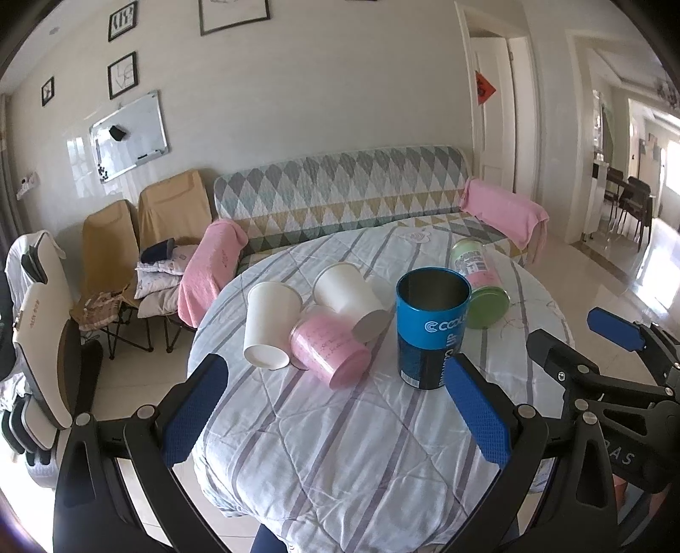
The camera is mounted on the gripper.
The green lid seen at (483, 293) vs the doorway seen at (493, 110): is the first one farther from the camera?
No
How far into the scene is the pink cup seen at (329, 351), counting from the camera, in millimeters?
Roughly 237 millimeters
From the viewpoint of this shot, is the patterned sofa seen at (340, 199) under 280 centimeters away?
Yes
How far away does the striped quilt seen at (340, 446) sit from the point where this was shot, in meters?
Roughly 0.198 meters
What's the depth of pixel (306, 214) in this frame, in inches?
Roughly 53.6 inches
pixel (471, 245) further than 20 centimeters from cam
Yes
